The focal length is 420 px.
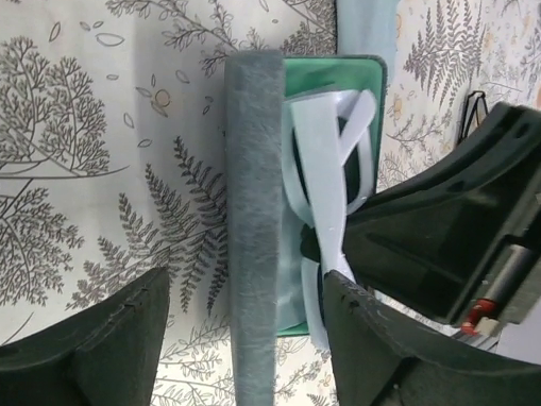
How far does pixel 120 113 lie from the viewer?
17.1cm

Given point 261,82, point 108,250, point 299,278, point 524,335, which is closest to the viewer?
point 261,82

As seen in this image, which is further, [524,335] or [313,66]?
[524,335]

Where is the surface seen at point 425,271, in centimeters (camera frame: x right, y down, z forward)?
(7.5, 3.3, 20.2)

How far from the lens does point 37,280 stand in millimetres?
159

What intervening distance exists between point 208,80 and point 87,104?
0.200ft

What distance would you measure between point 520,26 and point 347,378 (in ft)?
1.722

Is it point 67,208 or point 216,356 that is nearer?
point 67,208

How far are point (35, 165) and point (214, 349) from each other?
0.478ft

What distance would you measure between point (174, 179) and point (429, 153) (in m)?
0.279

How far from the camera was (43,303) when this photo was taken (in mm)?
162

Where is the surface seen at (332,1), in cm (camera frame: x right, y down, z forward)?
(3.6, -11.9, 25.2)

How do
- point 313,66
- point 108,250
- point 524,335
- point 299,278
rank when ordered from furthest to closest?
1. point 524,335
2. point 299,278
3. point 313,66
4. point 108,250

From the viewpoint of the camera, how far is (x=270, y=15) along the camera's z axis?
0.220 m

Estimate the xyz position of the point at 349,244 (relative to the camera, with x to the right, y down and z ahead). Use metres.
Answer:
(0.039, 0.021, 0.210)

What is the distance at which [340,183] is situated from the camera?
0.199 m

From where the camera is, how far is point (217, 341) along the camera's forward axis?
0.242 meters

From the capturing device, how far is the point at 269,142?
0.156 metres

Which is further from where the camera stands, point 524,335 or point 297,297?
point 524,335

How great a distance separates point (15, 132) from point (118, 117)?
0.132 feet

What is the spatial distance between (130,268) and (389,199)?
13.3 centimetres

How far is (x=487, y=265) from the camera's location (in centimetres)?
18.4

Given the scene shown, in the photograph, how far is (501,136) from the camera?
0.646 feet
